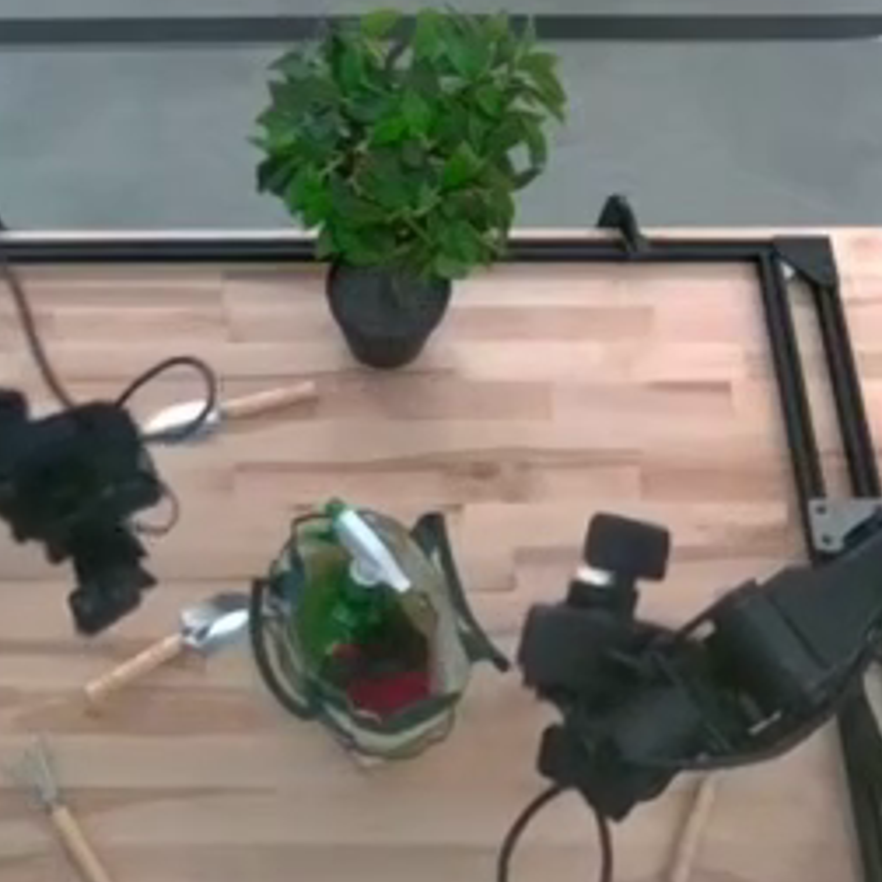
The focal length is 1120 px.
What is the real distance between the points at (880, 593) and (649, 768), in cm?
16.1
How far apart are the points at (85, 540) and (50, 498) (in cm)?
5.5
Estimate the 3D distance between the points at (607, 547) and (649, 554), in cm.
3.4
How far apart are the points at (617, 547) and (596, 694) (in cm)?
10.0
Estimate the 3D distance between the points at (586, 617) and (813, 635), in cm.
15.0
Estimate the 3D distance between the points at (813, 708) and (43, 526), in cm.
54.2
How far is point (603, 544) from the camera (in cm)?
76.7
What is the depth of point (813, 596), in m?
0.621
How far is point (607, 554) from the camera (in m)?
0.766
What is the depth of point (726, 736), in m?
0.635
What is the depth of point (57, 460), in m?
0.781
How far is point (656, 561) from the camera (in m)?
0.780
